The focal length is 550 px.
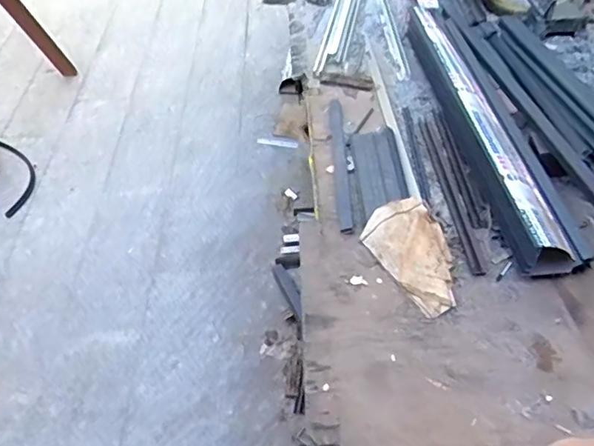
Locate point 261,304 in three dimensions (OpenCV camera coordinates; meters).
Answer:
(-0.130, 0.296, 1.994)

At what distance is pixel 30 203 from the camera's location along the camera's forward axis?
2398mm

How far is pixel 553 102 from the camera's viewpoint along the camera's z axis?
1.603 metres

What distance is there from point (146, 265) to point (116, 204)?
16.18 inches

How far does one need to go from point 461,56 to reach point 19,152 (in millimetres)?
2068

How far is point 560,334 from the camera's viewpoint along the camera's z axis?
106.6 cm

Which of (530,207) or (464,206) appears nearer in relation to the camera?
(530,207)

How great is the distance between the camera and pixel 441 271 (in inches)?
45.57

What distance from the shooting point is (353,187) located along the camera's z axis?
4.439 ft

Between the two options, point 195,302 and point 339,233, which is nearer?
point 339,233

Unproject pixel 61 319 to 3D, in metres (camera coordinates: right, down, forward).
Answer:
(-0.853, 0.350, 1.987)

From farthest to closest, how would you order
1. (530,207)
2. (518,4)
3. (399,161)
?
(518,4)
(399,161)
(530,207)

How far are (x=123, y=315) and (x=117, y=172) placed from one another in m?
0.823

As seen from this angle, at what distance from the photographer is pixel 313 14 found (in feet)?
6.663

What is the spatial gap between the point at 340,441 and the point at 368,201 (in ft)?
1.917

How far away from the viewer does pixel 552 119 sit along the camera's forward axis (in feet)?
5.023

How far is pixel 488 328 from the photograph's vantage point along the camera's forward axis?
3.513 ft

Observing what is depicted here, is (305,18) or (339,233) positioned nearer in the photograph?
(339,233)

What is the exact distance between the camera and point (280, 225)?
2.248 meters

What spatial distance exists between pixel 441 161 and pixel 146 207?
1400mm

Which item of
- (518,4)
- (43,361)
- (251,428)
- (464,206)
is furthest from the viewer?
(518,4)

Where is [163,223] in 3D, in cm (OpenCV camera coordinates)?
(-56.3, 0.2, 231.1)

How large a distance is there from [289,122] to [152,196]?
792 millimetres
